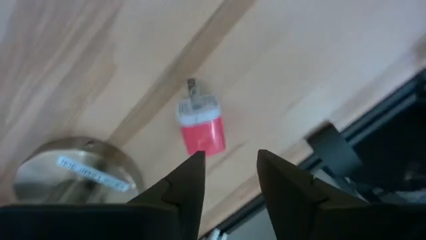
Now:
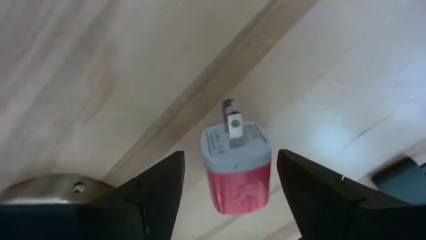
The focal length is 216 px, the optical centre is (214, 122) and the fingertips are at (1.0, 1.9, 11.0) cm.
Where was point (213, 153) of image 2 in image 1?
[182, 114]
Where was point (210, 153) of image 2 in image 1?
[179, 114]
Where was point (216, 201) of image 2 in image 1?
[187, 147]
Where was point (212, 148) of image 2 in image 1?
[182, 111]
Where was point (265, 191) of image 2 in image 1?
[220, 138]
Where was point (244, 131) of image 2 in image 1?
[203, 99]
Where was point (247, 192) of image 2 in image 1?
[207, 139]
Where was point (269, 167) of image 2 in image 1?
[220, 120]
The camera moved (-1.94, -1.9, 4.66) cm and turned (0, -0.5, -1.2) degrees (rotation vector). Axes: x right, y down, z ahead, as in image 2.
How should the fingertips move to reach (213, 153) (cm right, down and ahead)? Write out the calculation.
In image 1: (182, 114)
Lens distortion: small
With the camera's turn undone = (182, 114) rotated by (0, 0.5, 1.2) degrees = (184, 113)
Shift in y = 113 - 153 = -40 px
Pixels from centre = 113 - 122 = -9 px
Depth = (focal length * move down - pixels from centre * move ahead) / shift = (216 * (-1.9) - (-9) * 4.66) / (-40) = (-410.4 - (-41.94)) / (-40) = -368.46 / (-40) = 9.2 cm
Right of the camera = (x - centre x) * depth / focal length = (213 - 214) * 9.2 / 216 = 0.0 cm
Down from the camera = (y - centre y) * depth / focal length = (153 - 122) * 9.2 / 216 = 1.3 cm
Offset = (right, down, depth) - fingertips = (0.0, 1.3, 9.2) - (1.0, 1.9, 11.0) = (-1.0, -0.6, -1.8) cm
Would closing now pinch that exact spot? maybe
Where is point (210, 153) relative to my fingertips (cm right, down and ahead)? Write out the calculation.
In image 1: (179, 114)
Lens distortion: small
With the camera's turn undone = (179, 114) rotated by (0, 0.5, 1.2) degrees = (181, 113)
Shift in y = 113 - 153 = -40 px
Pixels from centre = 113 - 122 = -9 px
Depth = (focal length * move down - pixels from centre * move ahead) / shift = (216 * (-1.9) - (-9) * 4.66) / (-40) = (-410.4 - (-41.94)) / (-40) = -368.46 / (-40) = 9.2 cm
Right of the camera = (x - centre x) * depth / focal length = (210 - 214) * 9.2 / 216 = -0.2 cm
Down from the camera = (y - centre y) * depth / focal length = (153 - 122) * 9.2 / 216 = 1.3 cm
Offset = (right, down, depth) - fingertips = (-0.2, 1.3, 9.2) - (1.0, 1.9, 11.0) = (-1.2, -0.6, -1.8) cm
Would closing now pinch that exact spot? maybe
